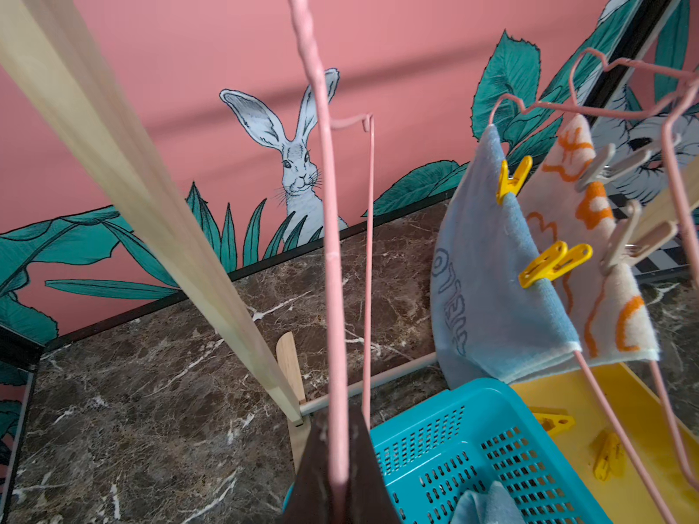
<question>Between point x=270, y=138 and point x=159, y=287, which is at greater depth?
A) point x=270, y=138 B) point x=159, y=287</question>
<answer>B</answer>
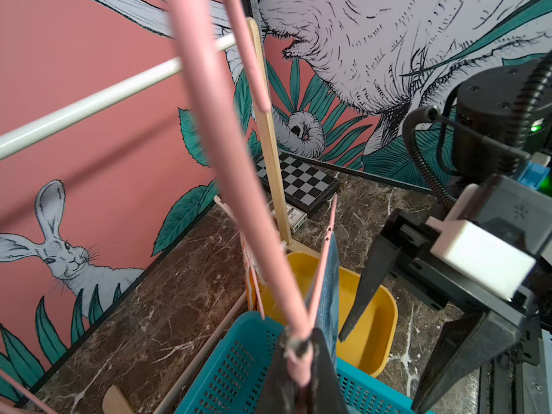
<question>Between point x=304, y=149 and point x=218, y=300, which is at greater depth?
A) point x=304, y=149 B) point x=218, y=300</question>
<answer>A</answer>
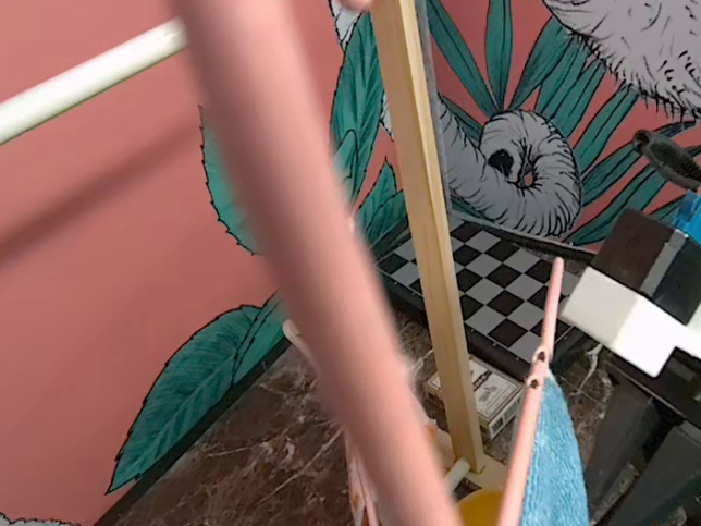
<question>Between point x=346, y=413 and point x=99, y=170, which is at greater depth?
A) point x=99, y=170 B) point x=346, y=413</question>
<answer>A</answer>
